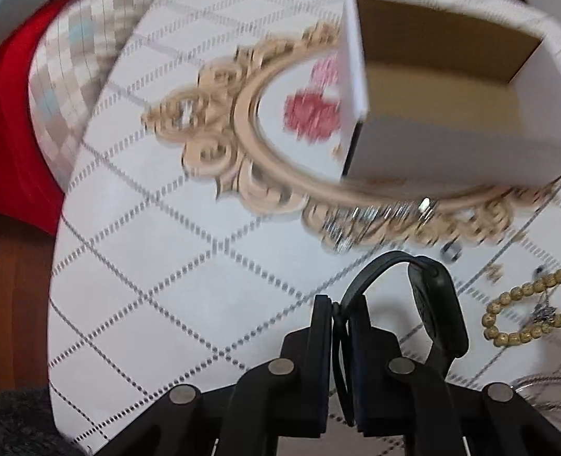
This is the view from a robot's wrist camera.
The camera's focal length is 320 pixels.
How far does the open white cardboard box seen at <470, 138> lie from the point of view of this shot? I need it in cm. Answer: 14.8
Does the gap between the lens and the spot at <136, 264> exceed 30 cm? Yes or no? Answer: No
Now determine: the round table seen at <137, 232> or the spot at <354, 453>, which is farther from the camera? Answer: round table seen at <137, 232>
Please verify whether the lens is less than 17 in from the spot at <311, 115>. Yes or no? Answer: Yes
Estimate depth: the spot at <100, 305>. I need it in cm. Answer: 19.5
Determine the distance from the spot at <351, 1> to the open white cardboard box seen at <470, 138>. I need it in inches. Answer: 4.8
